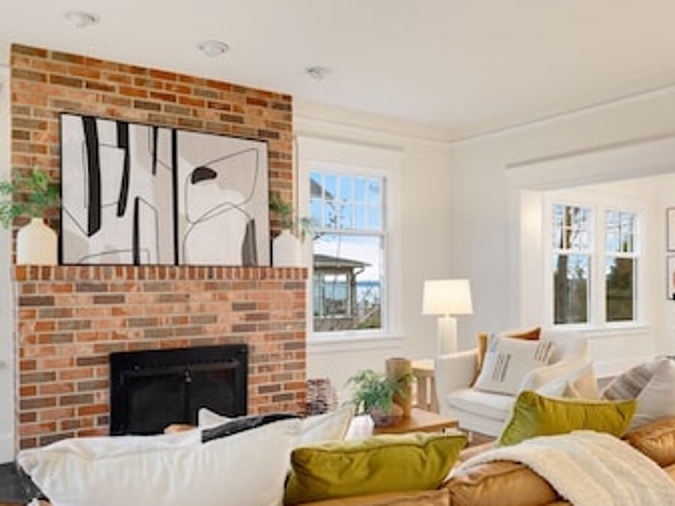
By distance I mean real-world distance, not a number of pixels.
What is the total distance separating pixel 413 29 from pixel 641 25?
1237 millimetres

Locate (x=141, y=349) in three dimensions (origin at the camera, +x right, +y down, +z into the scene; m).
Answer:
(-1.27, 0.62, 3.94)

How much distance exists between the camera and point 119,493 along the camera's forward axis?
1.16 metres

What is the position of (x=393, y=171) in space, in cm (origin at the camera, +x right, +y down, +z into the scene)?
(49, -71, 550)

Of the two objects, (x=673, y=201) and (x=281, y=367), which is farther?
(x=673, y=201)

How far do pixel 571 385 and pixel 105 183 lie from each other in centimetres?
298

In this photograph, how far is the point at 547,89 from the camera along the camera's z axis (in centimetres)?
461

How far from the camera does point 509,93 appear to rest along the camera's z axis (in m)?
4.71

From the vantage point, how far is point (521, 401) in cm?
191

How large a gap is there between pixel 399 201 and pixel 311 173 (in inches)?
34.6

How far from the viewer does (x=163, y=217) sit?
413 centimetres

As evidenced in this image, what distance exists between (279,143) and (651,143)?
2.63m

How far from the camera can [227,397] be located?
4230mm

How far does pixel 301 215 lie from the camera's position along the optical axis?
493 cm

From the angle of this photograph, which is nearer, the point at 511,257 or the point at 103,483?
the point at 103,483

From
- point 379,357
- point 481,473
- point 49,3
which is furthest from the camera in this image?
point 379,357

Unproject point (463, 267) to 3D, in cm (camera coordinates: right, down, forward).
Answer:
(117, 14, 578)

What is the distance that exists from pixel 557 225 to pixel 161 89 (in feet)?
14.3

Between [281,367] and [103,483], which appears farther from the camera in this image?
[281,367]

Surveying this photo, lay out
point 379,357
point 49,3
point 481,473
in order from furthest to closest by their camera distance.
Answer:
point 379,357
point 49,3
point 481,473

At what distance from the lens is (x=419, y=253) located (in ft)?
18.5

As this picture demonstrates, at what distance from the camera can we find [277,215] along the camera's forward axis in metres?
4.65

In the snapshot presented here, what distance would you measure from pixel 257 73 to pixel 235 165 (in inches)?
25.5
